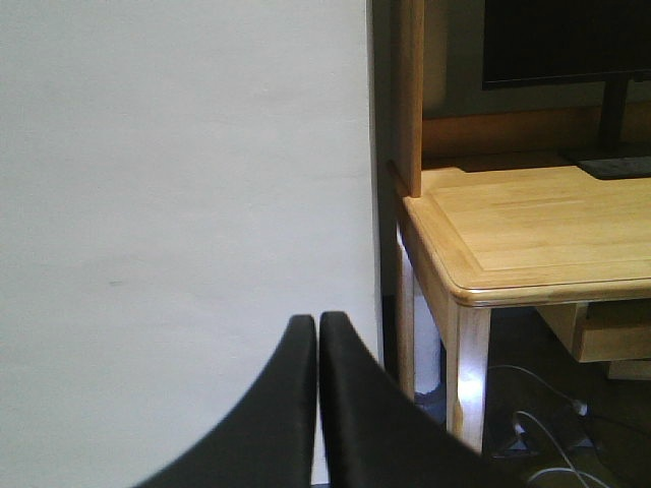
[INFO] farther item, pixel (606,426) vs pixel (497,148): pixel (606,426)
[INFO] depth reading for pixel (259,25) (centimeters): 71.8
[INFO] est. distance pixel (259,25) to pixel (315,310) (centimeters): 47.4
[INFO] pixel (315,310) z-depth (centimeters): 89.1
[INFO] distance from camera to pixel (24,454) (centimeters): 102.7
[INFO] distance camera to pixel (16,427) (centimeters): 99.9
